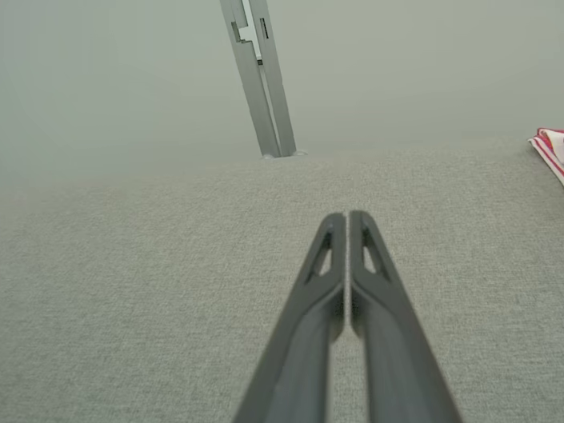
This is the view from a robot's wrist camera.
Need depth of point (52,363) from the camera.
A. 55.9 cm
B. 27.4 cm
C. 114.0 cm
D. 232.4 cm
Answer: B.
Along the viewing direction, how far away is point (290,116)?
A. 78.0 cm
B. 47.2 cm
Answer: A.
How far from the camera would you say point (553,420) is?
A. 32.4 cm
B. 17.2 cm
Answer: B.
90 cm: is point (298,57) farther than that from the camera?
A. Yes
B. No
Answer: B.
